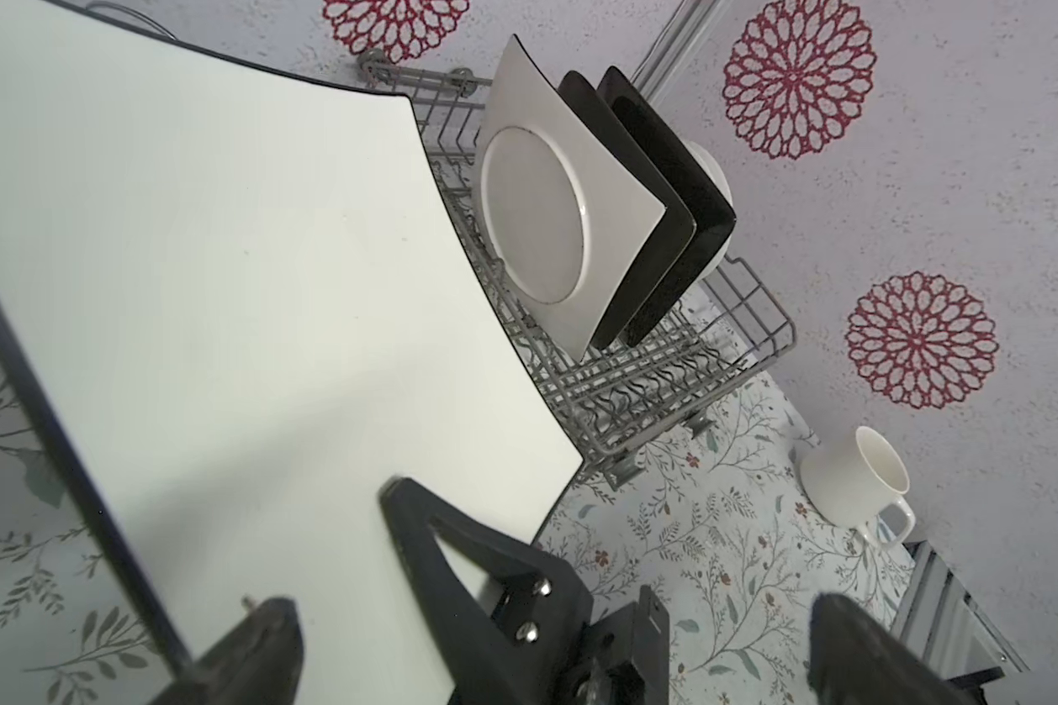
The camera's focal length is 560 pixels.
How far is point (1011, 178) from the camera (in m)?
0.660
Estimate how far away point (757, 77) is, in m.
0.832
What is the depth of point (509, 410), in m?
0.277
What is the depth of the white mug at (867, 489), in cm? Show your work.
True size ~ 11.3 cm
Edges: (820, 513), (906, 470)
Size in the image = sqrt((906 - 820)**2 + (513 - 470)**2) = 96 px
Depth = focal length * true size / size in the image = 560 * 11.3 / 96 = 65.9 cm
